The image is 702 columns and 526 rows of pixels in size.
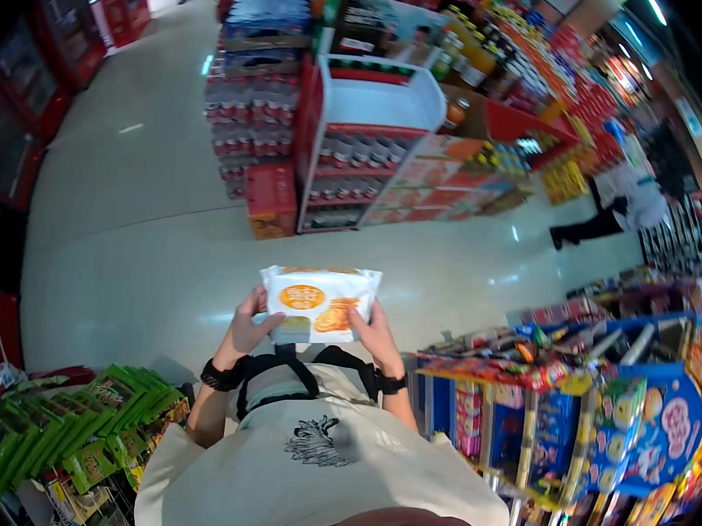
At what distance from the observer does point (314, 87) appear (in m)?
0.736

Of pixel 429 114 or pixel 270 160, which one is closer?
pixel 429 114

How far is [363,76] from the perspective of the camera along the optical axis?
29.77 inches

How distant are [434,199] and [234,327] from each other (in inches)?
51.42

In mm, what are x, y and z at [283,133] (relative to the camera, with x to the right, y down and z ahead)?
(-279, -551, 1038)

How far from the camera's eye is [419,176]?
112.6cm

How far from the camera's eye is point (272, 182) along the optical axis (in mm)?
1190

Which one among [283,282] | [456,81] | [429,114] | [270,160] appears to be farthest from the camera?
[270,160]

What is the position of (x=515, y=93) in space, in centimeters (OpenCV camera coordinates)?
(72.4, -75.8, 86.6)

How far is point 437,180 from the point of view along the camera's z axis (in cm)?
121.3

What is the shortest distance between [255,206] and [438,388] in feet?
4.039

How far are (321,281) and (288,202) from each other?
0.855m

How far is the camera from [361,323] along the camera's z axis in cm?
47.1

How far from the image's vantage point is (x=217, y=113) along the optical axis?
858 mm

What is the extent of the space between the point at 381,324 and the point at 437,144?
683mm

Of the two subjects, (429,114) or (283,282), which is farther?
(429,114)

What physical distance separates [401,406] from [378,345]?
13.0 cm

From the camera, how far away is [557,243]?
8.059 ft

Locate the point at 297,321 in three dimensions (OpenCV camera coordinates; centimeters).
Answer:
(-9.4, 10.2, 46.4)

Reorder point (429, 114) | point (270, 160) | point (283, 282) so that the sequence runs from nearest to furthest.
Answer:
point (283, 282) < point (429, 114) < point (270, 160)

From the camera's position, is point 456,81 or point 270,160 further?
point 270,160

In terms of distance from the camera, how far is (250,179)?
1.188m

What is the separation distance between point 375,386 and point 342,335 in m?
0.118
